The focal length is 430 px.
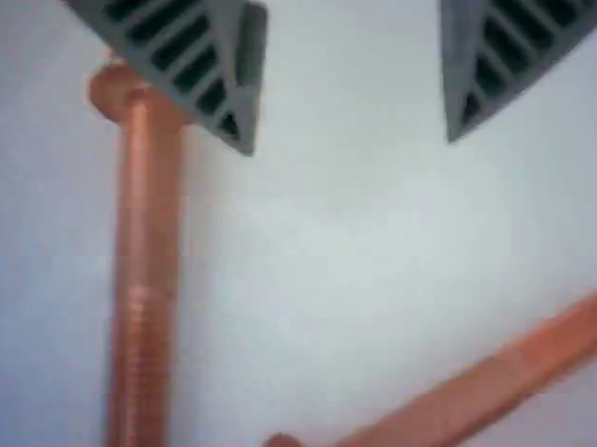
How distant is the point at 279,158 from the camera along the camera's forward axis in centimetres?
16.4

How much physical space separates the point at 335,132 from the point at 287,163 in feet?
0.07

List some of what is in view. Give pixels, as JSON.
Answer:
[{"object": "copper bolt", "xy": [145, 265]}]

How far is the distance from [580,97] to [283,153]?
0.10 m

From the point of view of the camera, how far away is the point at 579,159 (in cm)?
15.4

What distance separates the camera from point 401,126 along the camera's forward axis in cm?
15.6

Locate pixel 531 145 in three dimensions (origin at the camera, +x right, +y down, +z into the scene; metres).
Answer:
(0.081, -0.027, 0.154)

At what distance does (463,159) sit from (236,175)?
0.09m

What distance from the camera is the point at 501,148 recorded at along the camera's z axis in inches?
6.14

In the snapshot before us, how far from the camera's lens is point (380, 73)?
0.15 m

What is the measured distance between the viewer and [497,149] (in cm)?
15.6

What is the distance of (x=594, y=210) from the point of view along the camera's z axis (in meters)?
0.16

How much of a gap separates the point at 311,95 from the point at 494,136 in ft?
0.22

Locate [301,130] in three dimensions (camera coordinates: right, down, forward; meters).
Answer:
(0.001, -0.034, 0.158)

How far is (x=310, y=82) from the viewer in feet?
0.49
